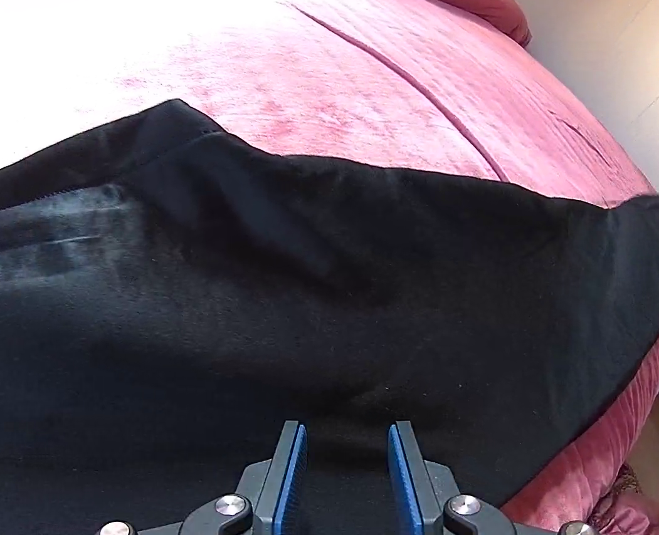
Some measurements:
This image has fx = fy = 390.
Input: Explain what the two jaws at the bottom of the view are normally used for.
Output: They are normally used for grasping and holding objects.
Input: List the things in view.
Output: Black fabric item, pink velvety surface, gripper jaws, pale floor
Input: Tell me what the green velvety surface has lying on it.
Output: The velvety surface is pink, not green, and a dark piece of clothing or cloth is lying on it.
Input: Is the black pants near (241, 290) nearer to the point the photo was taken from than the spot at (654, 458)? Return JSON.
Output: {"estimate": true}
